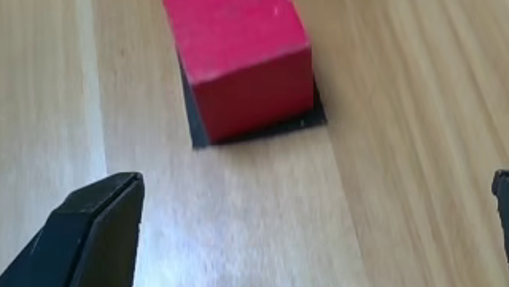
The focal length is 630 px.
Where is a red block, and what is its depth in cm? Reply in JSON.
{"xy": [236, 26], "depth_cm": 19.8}
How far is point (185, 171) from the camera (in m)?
0.220
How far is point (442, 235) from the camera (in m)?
0.203
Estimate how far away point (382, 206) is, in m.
0.209
